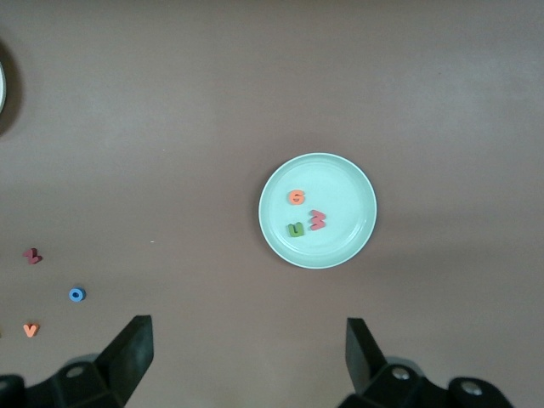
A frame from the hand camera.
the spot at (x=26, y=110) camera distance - 54.7 cm.
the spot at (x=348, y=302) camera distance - 60.6 cm.
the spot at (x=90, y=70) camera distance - 53.7 cm.
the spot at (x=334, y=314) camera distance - 61.0 cm.
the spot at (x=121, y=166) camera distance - 56.3 cm.
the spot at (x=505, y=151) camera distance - 56.5 cm.
